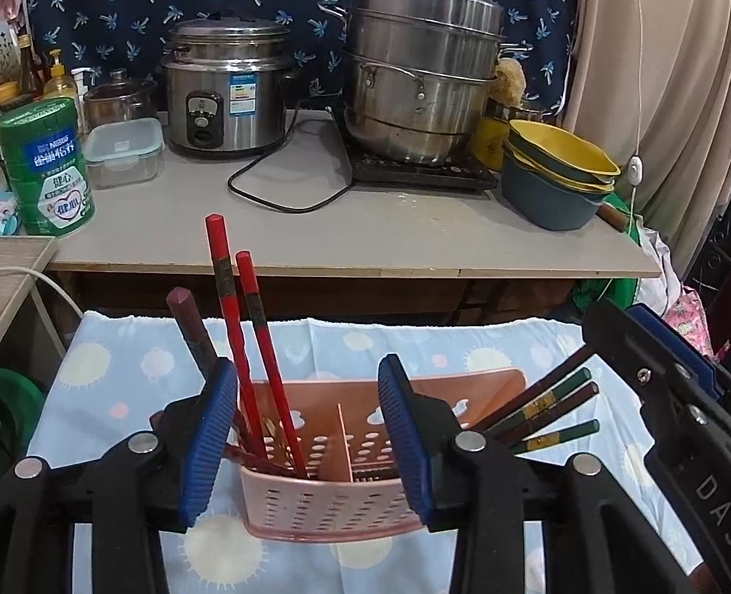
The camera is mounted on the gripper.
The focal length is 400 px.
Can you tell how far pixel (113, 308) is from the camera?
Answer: ~58.7 centimetres
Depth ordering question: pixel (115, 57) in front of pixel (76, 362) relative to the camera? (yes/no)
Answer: no
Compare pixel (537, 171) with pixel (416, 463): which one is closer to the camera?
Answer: pixel (416, 463)
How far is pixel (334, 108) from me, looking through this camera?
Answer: ~97.5 centimetres
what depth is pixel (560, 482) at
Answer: ~7.6 centimetres
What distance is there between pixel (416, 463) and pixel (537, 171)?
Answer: ~66.5 centimetres
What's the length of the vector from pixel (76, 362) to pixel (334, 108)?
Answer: ~88.2 centimetres
